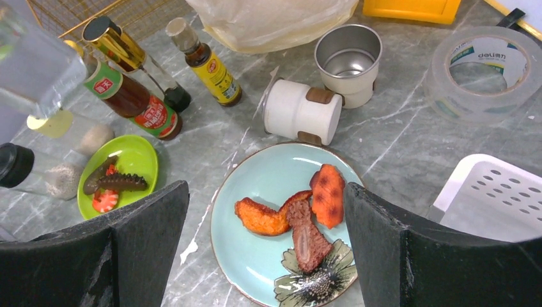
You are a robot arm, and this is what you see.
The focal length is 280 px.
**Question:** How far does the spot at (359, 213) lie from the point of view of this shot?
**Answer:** 0.117 m from the camera.

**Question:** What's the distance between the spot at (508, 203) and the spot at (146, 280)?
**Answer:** I'd say 0.328 m.

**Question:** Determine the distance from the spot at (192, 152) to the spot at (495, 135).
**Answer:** About 0.403 m, straight-line.

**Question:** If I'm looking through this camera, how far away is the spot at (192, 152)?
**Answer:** Somewhere near 0.433 m.

